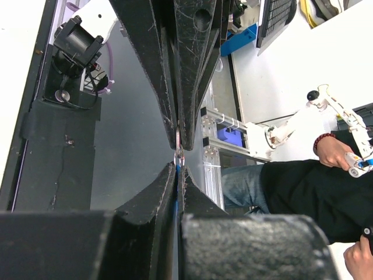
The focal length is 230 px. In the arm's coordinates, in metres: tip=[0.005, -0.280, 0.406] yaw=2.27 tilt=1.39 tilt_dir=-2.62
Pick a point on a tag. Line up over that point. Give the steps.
Tag: pixel (178, 172)
Going straight down, the gripper lands at: (36, 217)
Offset right in the image ≈ -0.013 m, after correcting for the viewing angle (in raw pixels, the point is right of the landing spot)
Offset up in the image ≈ -0.009 m, after correcting for the viewing angle (in raw pixels, the point is above the landing spot)
Image right, in the arm's axes = (cos(yaw), sin(yaw)) = (cos(2.27), sin(2.27)) = (-0.644, 0.765)
Image up, in the arm's axes = (-sin(yaw), cos(yaw)) = (-0.765, -0.644)
Move = offset right × image right + offset up × image up = -0.013 × (-0.644, 0.765) + (-0.009) × (-0.765, -0.644) = (0.015, -0.004) m
New position = tip + move = (0.005, -0.280) + (0.015, -0.004) = (0.020, -0.284) m
Distance to move = √(0.015² + (-0.004)²) = 0.016 m
Lined up before the move (within 0.02 m)? 0.016 < 0.02, so yes
